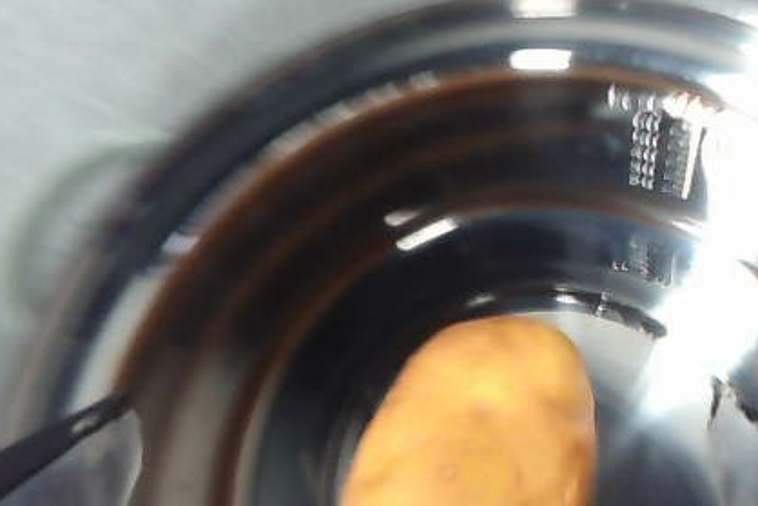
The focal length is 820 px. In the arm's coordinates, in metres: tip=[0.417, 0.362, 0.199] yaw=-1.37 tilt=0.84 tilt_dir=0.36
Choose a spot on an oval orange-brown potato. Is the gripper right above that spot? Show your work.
Oval orange-brown potato: pixel (470, 481)
Spot straight below the gripper: (472, 489)
Offset right in the picture ≈ 0.000 m
Offset up in the picture ≈ 0.002 m
Picture right, in the arm's axes = (cos(yaw), sin(yaw)) = (cos(-1.37), sin(-1.37)) = (0.199, -0.980)
Picture up, in the arm's axes = (-sin(yaw), cos(yaw)) = (0.980, 0.199)
Move = offset right × picture right + offset up × picture up = 0.000 × (0.199, -0.980) + 0.002 × (0.980, 0.199) = (0.002, 0.000) m
New position = tip + move = (0.417, 0.362) + (0.002, 0.000) = (0.419, 0.362) m
Distance to move = √(0.002² + 0.000²) = 0.002 m
Lined up (within 0.02 m)? 0.002 < 0.02, so yes
